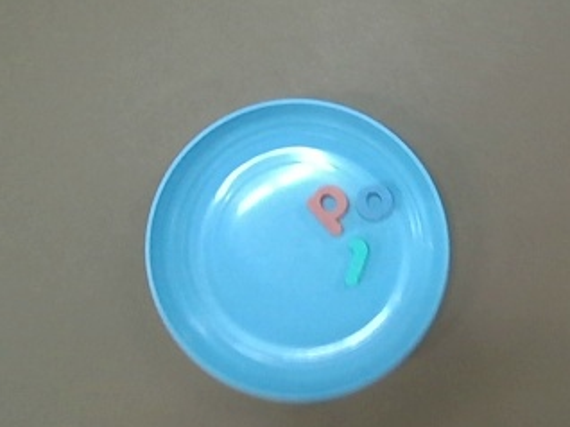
<question>Looking at the blue plate, how wide is it? Use meters. Format: JSON</question>
<answer>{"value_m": 0.198}</answer>
